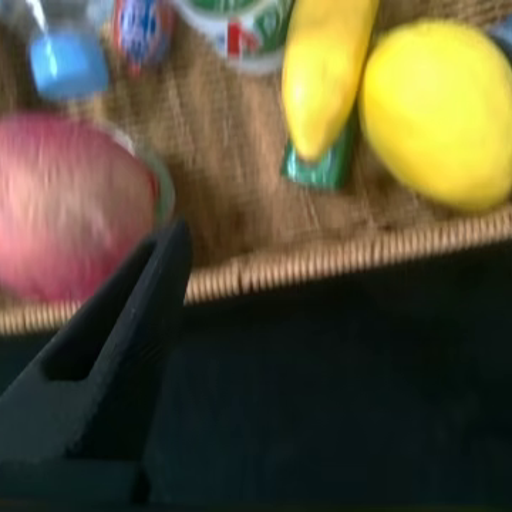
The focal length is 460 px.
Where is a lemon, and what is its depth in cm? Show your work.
Pixel: (443, 107)
Edge pixels: (419, 192), (474, 29)
Apparent size = √((474 − 419)² + (192 − 29)²) = 172 px
Actual size ≈ 6.6 cm
Depth = focal length × actual size ÷ apparent size = 460 × 6.6 ÷ 172 = 17.7 cm
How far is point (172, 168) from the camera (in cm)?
25.2
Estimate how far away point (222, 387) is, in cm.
26.1
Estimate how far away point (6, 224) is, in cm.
15.7
